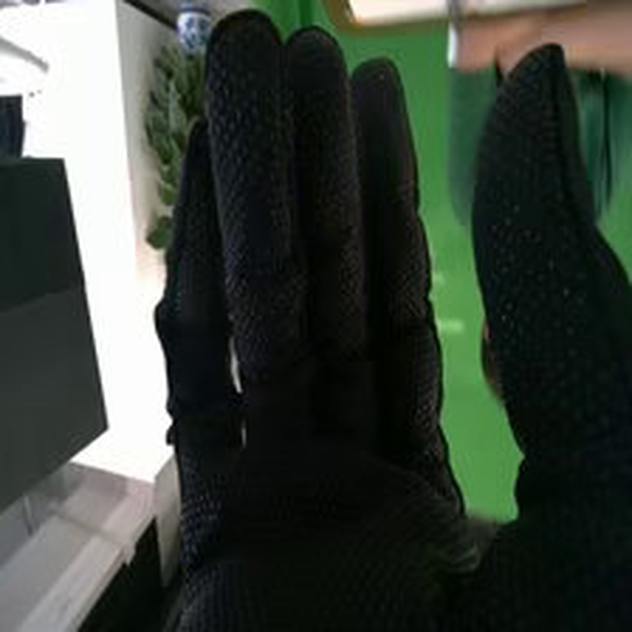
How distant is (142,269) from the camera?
3.046 meters

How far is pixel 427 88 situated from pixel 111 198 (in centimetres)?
278.4

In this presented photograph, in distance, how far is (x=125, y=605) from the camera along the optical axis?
2.898 m

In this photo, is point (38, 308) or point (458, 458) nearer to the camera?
point (38, 308)

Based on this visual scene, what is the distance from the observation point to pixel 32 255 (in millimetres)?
590

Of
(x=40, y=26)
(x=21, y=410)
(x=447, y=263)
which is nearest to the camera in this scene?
(x=21, y=410)

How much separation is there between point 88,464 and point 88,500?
8.96 inches

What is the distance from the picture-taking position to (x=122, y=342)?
3.085 m

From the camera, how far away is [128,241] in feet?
9.632

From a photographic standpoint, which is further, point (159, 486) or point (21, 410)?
point (159, 486)

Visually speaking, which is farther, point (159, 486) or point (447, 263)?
point (159, 486)

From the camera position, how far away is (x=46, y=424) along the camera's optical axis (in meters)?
0.619

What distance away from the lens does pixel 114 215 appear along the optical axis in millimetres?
2879

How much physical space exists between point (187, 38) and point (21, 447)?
2761mm

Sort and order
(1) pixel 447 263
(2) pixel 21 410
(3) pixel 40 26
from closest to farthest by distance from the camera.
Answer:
(2) pixel 21 410, (1) pixel 447 263, (3) pixel 40 26

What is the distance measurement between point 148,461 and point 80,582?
90.7 cm

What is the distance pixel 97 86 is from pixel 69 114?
10.53 inches

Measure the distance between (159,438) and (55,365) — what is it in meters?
3.169

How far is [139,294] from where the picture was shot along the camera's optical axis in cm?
305.9

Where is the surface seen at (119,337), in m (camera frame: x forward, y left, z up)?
(3.068, 1.930, -0.126)

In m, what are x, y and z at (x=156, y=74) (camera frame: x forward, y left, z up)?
(2.968, 1.525, 1.263)

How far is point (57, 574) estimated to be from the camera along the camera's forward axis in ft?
8.749

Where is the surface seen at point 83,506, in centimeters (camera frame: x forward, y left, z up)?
(323.9, 242.0, -111.1)
